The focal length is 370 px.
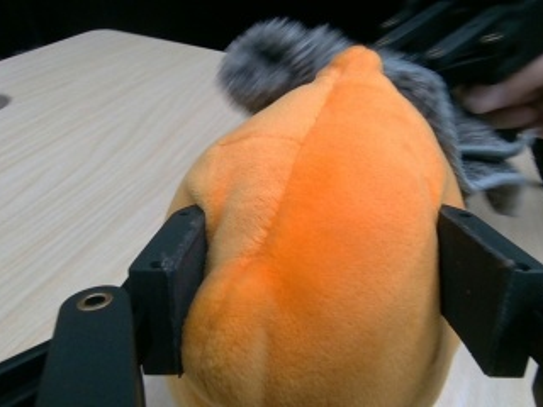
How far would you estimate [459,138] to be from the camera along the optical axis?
0.532ft

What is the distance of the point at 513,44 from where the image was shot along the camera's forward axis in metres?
0.153

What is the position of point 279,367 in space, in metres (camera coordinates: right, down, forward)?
(0.002, 0.031, 0.070)

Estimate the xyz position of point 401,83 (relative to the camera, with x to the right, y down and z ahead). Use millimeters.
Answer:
(51, -47, 141)

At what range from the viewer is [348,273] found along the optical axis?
0.075 meters

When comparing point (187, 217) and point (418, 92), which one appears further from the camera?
point (418, 92)

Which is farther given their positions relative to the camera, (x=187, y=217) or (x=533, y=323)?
(x=187, y=217)

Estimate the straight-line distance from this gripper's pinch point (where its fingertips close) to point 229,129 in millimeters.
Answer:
254

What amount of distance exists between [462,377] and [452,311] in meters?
0.126

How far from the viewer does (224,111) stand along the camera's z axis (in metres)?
0.375

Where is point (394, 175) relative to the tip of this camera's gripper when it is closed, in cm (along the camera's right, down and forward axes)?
(1.4, -1.4, -3.0)

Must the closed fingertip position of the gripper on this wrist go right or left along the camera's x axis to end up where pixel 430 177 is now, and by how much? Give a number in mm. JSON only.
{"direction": "right", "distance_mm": 25}

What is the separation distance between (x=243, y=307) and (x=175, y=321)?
1.4 centimetres

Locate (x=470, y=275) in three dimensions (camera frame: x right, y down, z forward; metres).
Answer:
(0.042, 0.015, 0.075)

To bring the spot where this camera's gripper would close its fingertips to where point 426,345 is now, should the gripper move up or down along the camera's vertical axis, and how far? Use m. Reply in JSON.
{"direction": "down", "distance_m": 0.025}

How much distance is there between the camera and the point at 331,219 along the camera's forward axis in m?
0.079

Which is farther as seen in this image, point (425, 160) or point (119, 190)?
point (119, 190)

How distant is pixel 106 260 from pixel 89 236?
2.6 centimetres

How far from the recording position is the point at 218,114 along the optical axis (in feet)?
1.217

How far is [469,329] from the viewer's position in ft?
0.246

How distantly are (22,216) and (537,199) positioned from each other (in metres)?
0.384

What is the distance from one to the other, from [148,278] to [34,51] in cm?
54.1

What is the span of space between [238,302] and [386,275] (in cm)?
3.1

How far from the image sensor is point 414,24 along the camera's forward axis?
16.2cm

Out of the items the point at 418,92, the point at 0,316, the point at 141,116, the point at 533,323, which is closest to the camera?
the point at 533,323

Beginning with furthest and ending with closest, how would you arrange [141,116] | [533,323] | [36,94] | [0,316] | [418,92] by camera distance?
[36,94], [141,116], [0,316], [418,92], [533,323]

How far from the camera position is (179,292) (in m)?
0.074
